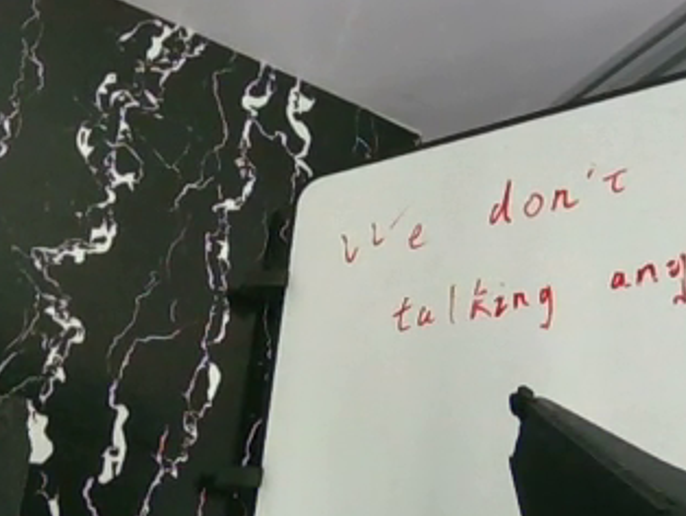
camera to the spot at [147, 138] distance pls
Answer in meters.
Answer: Somewhere near 0.637 meters.
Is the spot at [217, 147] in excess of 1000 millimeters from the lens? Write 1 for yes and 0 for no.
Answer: 0
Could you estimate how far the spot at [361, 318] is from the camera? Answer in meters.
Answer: That's 0.570 meters.
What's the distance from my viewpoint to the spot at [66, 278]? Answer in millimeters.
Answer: 563 millimeters from the camera.
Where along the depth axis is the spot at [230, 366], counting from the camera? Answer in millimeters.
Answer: I'd estimate 599 millimeters.
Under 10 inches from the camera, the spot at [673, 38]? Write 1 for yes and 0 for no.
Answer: 0
